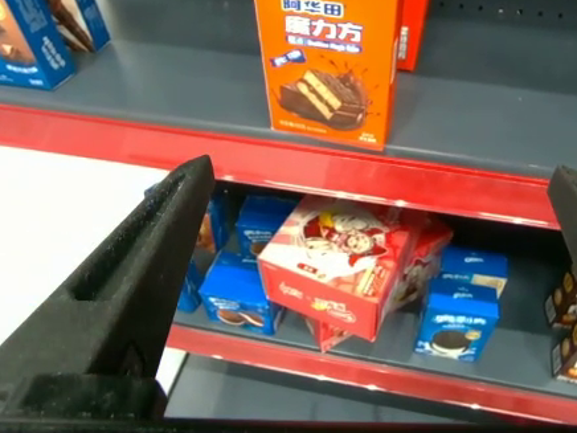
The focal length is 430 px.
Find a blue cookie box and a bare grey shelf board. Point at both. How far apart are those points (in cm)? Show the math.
Blue cookie box: at (459, 305), depth ≈ 59.7 cm
Bare grey shelf board: at (527, 97), depth ≈ 43.1 cm
Offset across the image ≈ 24.8 cm
Depth offset = 59.7 - 43.1 = 16.6 cm
Distance = √(offset across the image² + depth offset²) = √(24.8² + 16.6²) = 29.8 cm
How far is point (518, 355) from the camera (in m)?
0.675
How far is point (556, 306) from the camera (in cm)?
68.4
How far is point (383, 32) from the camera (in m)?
0.283
